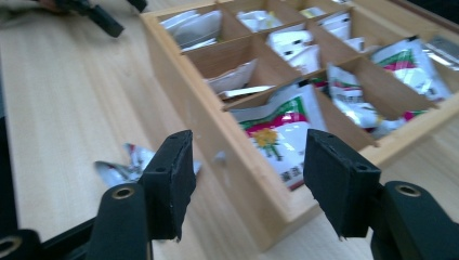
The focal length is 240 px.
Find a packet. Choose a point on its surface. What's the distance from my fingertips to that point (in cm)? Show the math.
Where the fingertips would meet: at (247, 143), depth ≈ 11.2 cm
Packet: at (402, 57), depth ≈ 22.2 cm
Forward = object depth - fingertip depth = 22.2 - 11.2 = 11.0 cm
Right of the fingertips ≈ 15.6 cm
Down from the fingertips ≈ -7.5 cm
Straight-line distance = √(forward² + right² + down²) = √(11.0² + 15.6² + (-7.5)²) = 20.5 cm
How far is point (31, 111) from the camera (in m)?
0.243
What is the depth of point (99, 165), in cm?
17.4
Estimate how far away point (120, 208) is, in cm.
6.0
